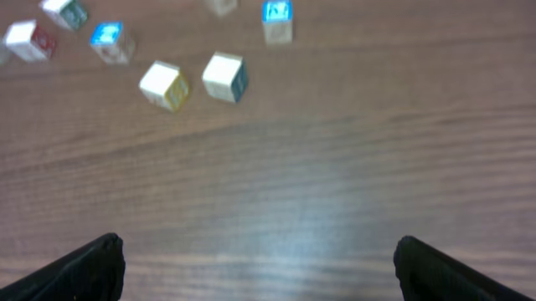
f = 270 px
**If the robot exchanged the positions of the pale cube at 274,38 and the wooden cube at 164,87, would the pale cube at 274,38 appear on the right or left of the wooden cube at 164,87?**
left

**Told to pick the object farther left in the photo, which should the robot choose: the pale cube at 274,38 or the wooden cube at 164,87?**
the wooden cube

